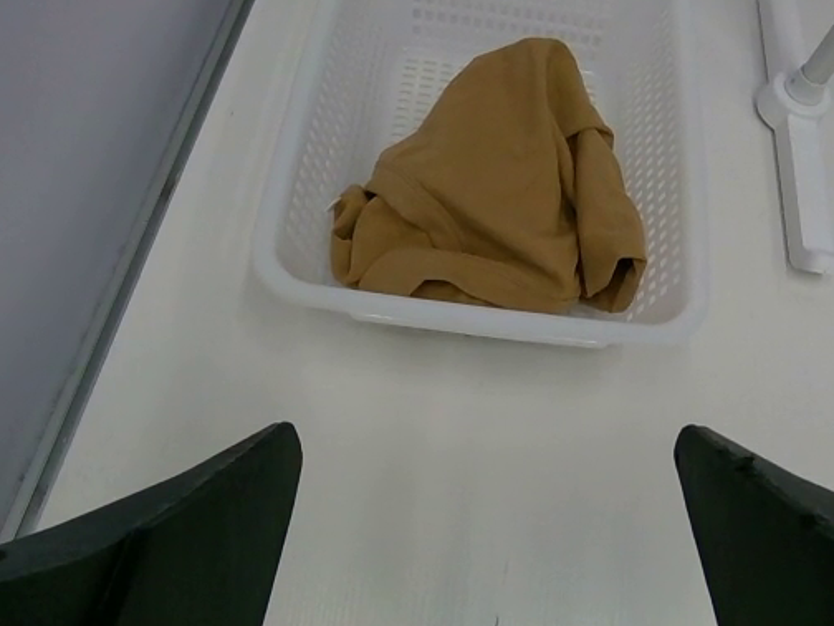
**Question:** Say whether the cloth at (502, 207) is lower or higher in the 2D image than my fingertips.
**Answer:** higher

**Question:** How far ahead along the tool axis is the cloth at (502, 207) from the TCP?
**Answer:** approximately 25.3 centimetres

